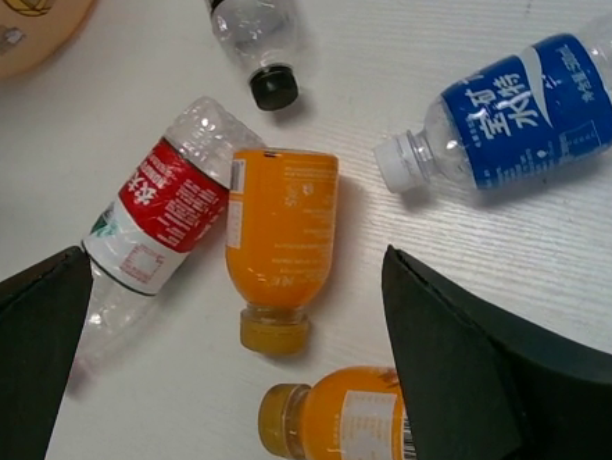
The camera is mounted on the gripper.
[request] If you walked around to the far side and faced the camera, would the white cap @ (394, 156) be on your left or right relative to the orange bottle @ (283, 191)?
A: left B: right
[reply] A
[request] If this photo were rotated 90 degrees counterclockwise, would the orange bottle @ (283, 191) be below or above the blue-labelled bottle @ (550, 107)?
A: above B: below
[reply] B
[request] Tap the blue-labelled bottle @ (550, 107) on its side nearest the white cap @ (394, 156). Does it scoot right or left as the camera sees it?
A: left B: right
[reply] B
